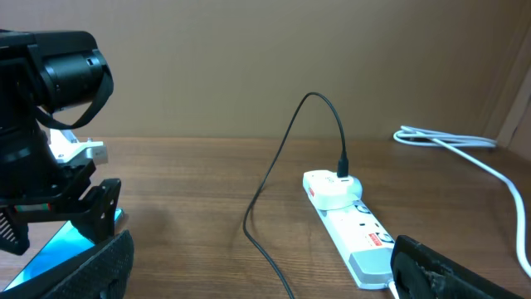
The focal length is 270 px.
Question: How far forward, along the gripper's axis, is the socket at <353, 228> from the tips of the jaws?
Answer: 19.1 centimeters

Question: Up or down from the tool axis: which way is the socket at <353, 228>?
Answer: down

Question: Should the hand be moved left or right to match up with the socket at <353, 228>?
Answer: right

